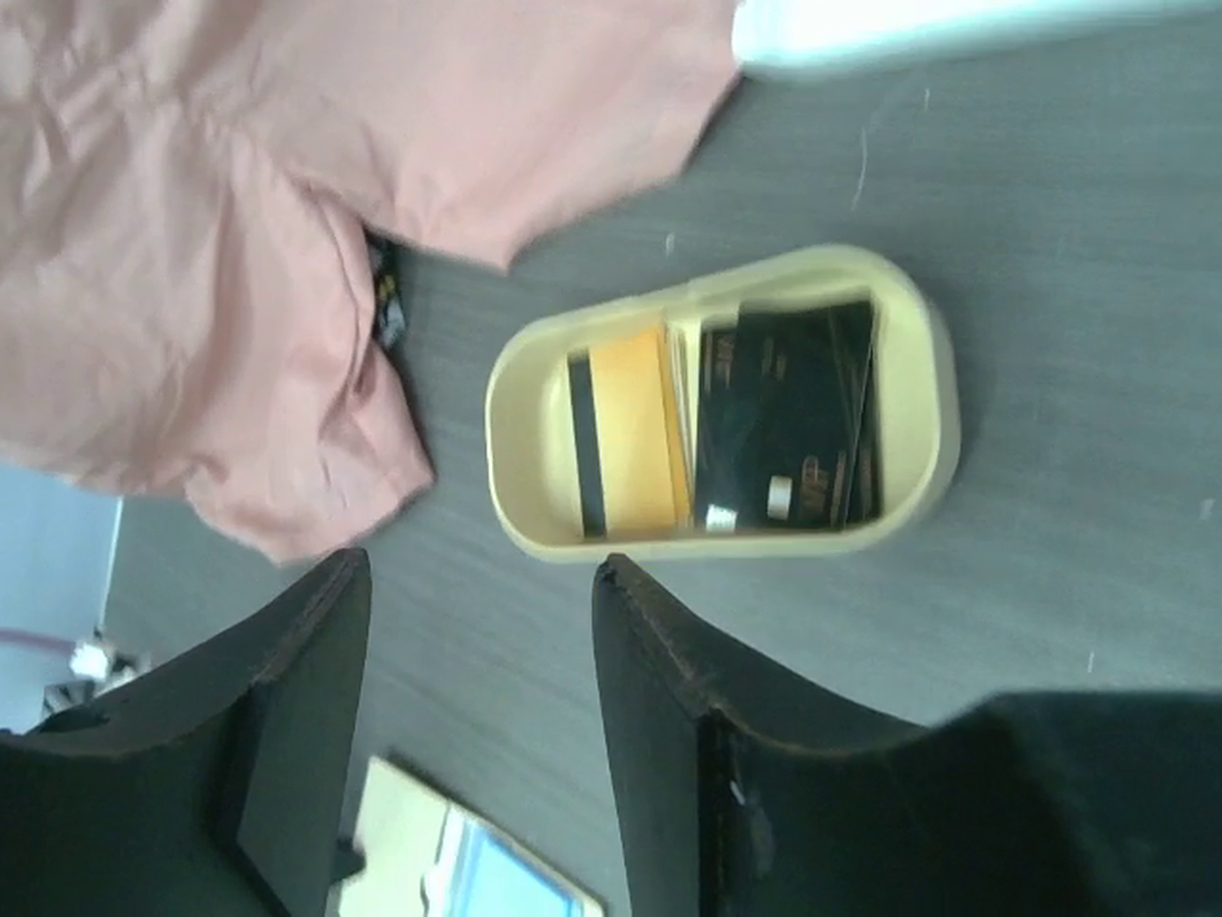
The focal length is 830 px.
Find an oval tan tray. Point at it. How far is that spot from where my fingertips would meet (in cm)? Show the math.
Where the fingertips would meet: at (475, 569), depth ~ 14.9 cm
Oval tan tray: at (825, 276), depth ~ 30.8 cm
Ahead = object depth - fingertip depth = 30.8 - 14.9 = 15.9 cm
Right of the fingertips ~ 12.8 cm
Down from the fingertips ~ -9.0 cm
Straight-line distance = sqrt(ahead**2 + right**2 + down**2) = sqrt(15.9**2 + 12.8**2 + (-9.0)**2) = 22.3 cm
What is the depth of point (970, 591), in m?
0.288
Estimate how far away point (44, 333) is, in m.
0.454
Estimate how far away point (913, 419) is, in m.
0.293
